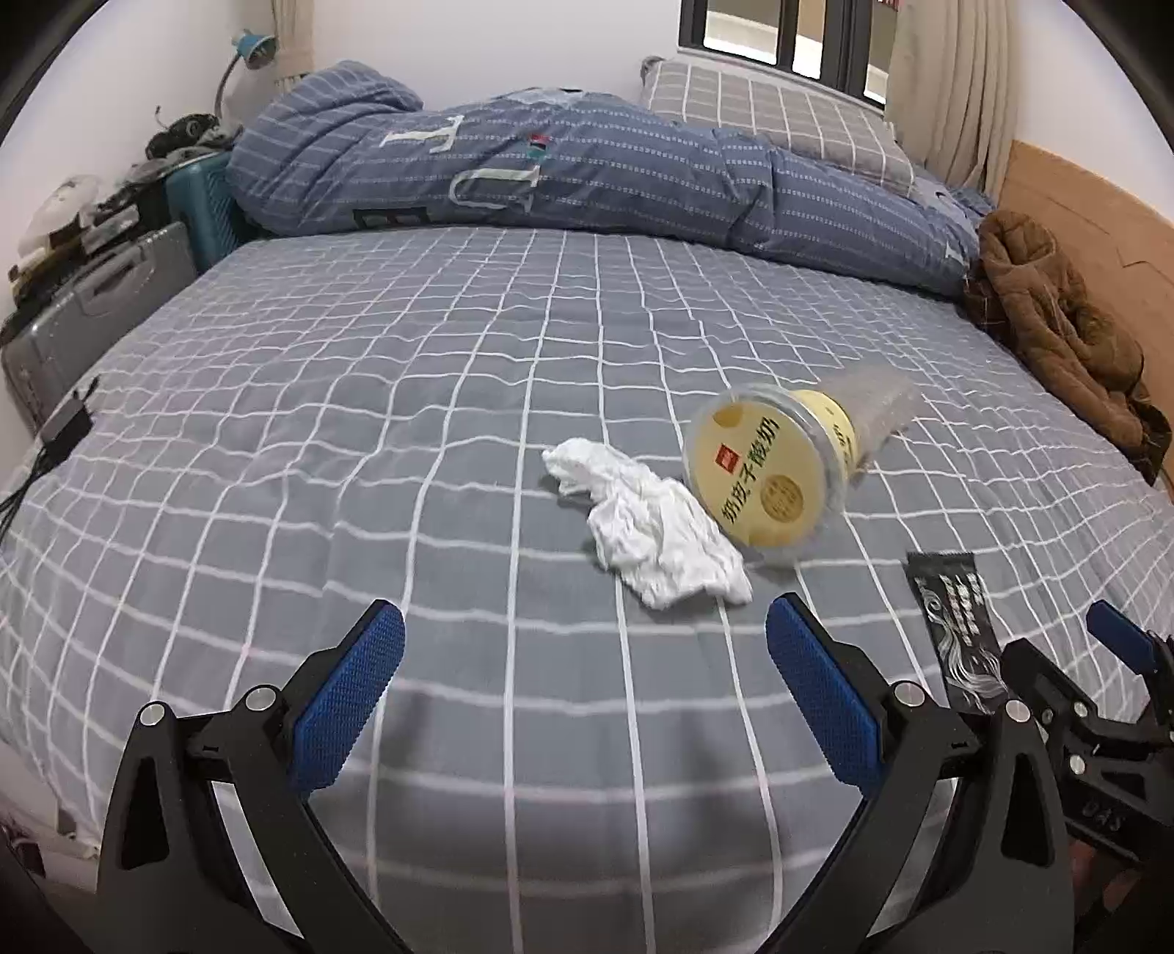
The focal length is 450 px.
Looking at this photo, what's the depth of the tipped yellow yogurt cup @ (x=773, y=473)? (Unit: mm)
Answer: 194
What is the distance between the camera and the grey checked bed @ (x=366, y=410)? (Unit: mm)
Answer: 282
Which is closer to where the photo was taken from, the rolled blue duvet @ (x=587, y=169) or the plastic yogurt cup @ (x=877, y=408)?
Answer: plastic yogurt cup
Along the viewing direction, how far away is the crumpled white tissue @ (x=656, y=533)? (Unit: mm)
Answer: 201
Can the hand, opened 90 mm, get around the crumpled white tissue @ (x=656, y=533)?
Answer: yes
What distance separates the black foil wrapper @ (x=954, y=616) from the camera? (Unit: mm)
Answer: 183
